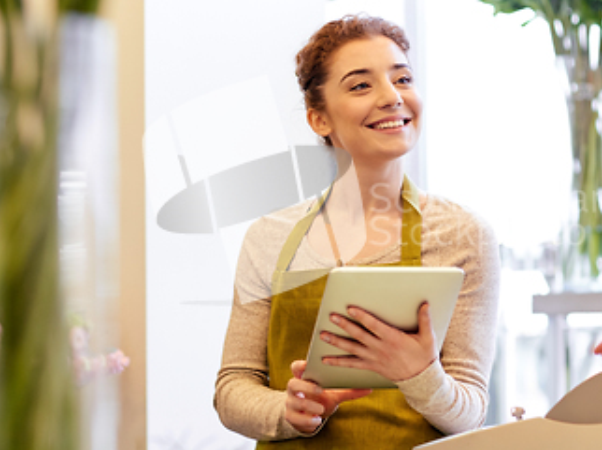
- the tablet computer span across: 0.17m
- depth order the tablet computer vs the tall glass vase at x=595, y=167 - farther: the tall glass vase
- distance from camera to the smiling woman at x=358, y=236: 2.06m
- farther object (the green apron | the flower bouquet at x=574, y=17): the flower bouquet
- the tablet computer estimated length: 0.24m
